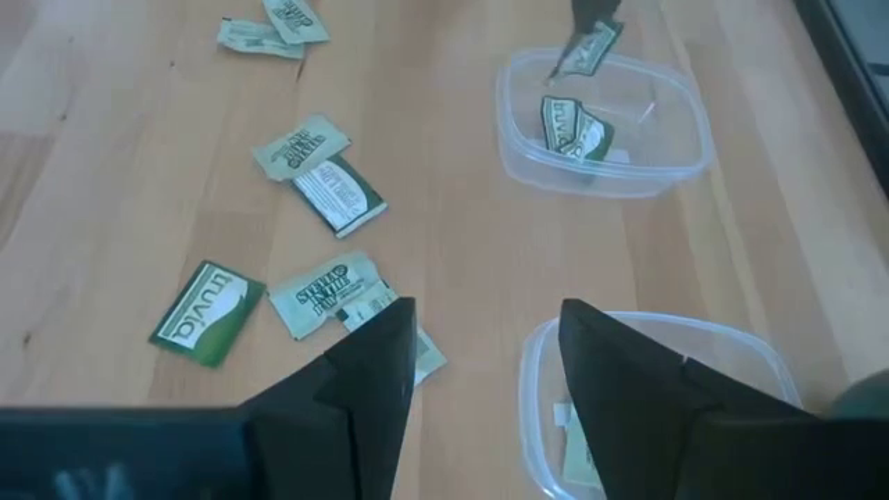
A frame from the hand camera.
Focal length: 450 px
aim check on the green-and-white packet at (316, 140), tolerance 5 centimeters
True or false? false
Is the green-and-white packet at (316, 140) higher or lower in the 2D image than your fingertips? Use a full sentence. The green-and-white packet at (316, 140) is higher in the 2D image.
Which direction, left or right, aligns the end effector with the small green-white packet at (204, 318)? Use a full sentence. Horizontally, the small green-white packet at (204, 318) is offset from the gripper to the left.
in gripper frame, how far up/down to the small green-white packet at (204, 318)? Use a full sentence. The up/down move of the end effector in its own frame that lines it up with the small green-white packet at (204, 318) is 0.07 meters down.
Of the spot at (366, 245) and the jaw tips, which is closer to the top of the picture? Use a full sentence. The spot at (366, 245) is nearer the top of the picture than the jaw tips.
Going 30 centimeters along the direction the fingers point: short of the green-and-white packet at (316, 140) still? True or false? false
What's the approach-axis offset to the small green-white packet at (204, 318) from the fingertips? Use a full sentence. The approach depth from the fingertips to the small green-white packet at (204, 318) is about 0.12 meters.
